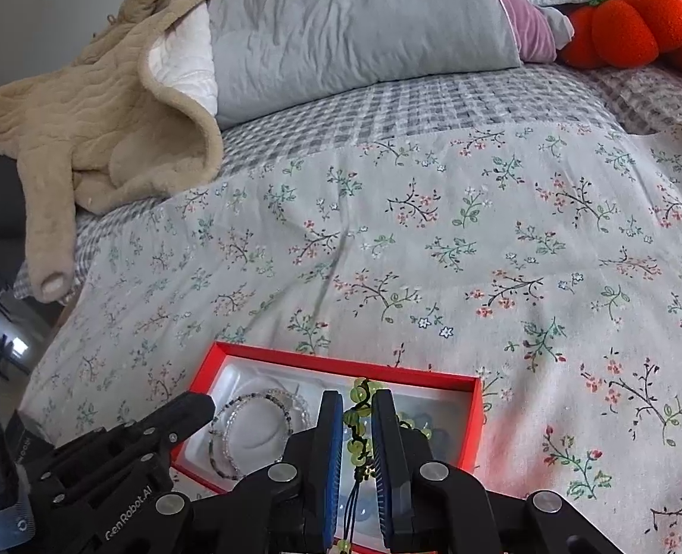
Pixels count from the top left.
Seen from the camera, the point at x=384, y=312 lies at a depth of 271 mm.
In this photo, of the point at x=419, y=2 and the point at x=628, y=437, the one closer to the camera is the point at x=628, y=437.
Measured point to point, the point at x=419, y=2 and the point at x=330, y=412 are 602 mm apart.
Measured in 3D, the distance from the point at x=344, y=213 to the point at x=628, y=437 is 328 mm.
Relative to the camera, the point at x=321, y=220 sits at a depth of 394 mm.
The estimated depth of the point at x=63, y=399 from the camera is 357 mm.
